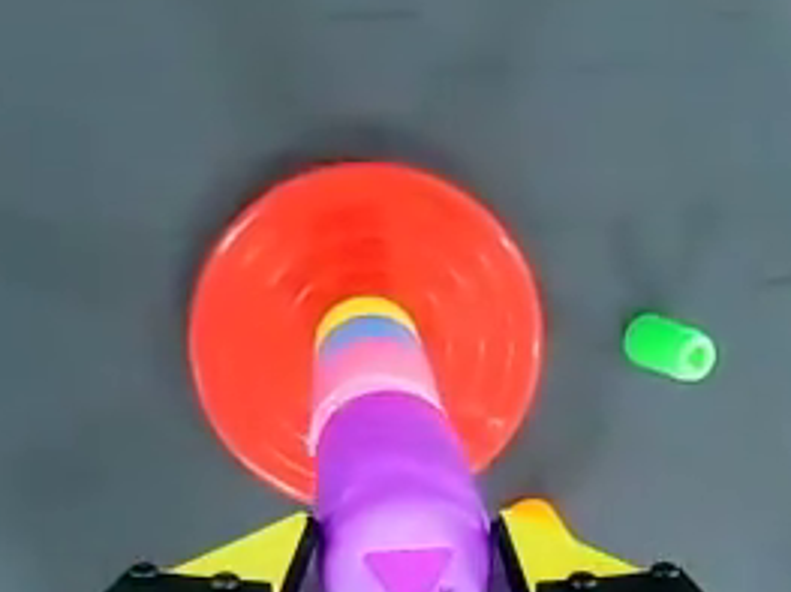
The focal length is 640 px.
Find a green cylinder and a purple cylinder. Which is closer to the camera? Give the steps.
Green cylinder: at (675, 350), depth: about 28.7 cm
Purple cylinder: at (398, 509), depth: about 10.4 cm
Compare the depths: 10.4 < 28.7
Answer: purple cylinder
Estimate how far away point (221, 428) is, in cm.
29.0
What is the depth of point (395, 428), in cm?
13.2
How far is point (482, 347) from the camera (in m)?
0.298
